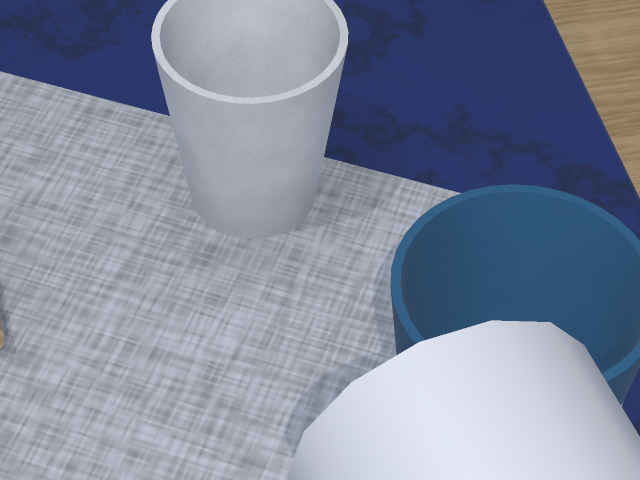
Q1. What's the z-distance of the cup seen at [256, 138] from the camera?
A1. I'd say 58.3 cm.

Q2. Depth ordering question: the surface at [115, 234] in front of the surface at [634, 329] relative to the camera?
A2. No

Q3. Give me the range from the camera to the surface at [357, 33].
A3. 71.5 cm from the camera.

